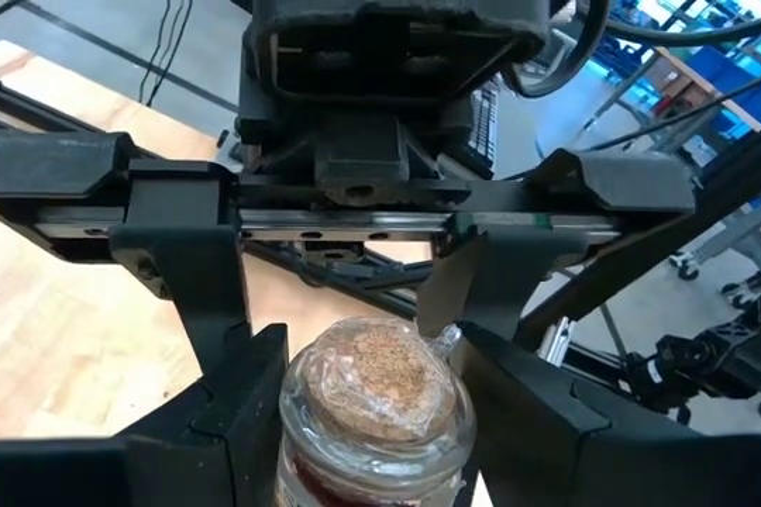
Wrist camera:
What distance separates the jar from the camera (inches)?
3.3
